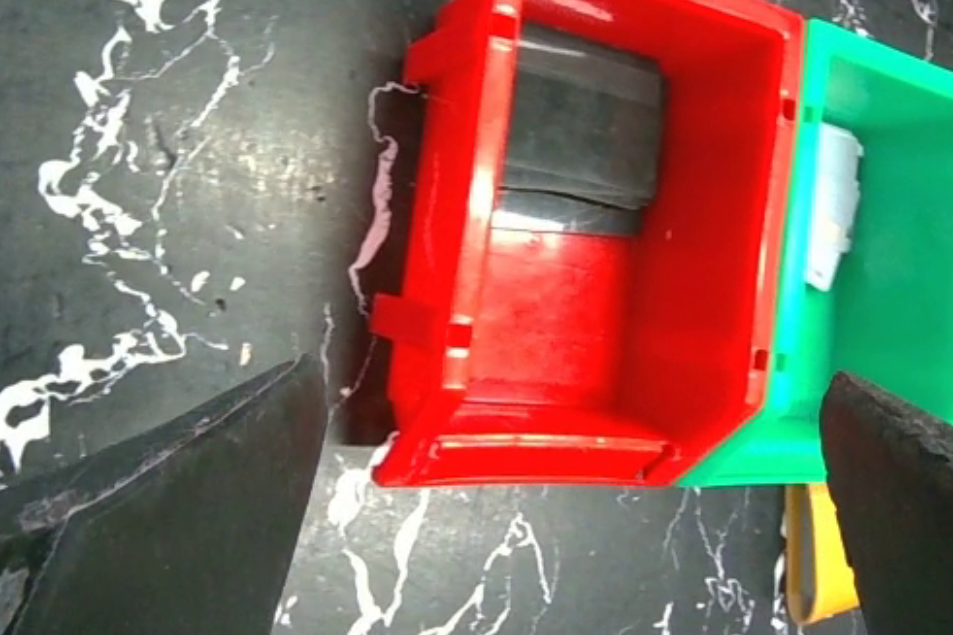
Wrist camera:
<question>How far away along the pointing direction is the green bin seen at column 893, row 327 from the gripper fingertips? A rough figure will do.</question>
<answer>14 centimeters</answer>
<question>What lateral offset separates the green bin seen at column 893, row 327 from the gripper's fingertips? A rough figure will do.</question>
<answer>15 centimeters right</answer>
